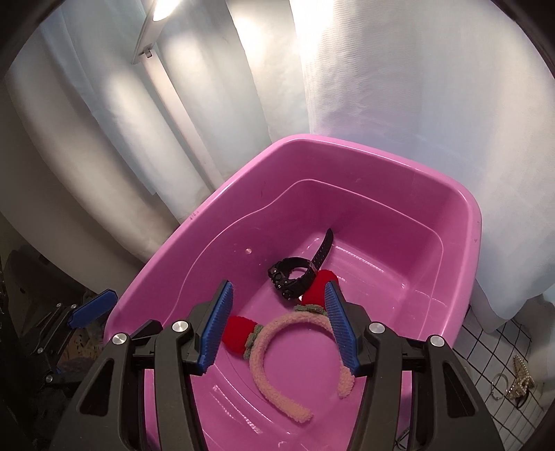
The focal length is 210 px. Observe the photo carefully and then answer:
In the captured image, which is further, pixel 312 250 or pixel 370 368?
pixel 312 250

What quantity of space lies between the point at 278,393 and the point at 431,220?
28.5 centimetres

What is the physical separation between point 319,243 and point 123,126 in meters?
0.39

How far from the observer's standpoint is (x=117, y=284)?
0.45m

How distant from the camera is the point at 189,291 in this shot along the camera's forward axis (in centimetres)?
24.2

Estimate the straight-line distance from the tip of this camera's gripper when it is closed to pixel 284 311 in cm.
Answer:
20.6

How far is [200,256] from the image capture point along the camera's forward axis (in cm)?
23.7

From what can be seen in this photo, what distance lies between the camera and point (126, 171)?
0.35m

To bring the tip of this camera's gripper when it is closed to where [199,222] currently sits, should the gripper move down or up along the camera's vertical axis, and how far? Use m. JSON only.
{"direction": "up", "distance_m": 0.052}

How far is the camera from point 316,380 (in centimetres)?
24.5

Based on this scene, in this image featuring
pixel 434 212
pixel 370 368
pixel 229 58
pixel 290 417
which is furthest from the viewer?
pixel 229 58

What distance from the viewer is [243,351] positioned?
0.27 meters

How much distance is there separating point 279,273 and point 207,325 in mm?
221

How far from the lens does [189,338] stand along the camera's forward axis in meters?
0.07

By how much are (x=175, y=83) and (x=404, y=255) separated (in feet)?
1.50

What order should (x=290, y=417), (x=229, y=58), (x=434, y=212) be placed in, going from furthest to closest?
(x=229, y=58)
(x=290, y=417)
(x=434, y=212)

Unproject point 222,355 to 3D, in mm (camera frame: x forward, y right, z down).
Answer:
(301, -92, 192)

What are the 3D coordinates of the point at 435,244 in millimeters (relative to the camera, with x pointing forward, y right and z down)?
(196, 180, 8)

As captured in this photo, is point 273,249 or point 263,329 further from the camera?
point 273,249

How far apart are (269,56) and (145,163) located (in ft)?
0.89

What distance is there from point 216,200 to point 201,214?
2.3 centimetres

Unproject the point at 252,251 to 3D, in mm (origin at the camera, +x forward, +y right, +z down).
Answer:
(295, -37, 21)

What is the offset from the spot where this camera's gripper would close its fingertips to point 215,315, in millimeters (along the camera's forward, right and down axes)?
(-42, -29, -1)

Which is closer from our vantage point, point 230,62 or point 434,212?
point 434,212

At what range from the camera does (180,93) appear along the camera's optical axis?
0.28 metres

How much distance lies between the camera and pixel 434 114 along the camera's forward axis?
0.17 metres

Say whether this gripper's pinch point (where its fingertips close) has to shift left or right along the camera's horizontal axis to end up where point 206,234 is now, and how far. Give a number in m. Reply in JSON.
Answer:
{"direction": "left", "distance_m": 0.083}
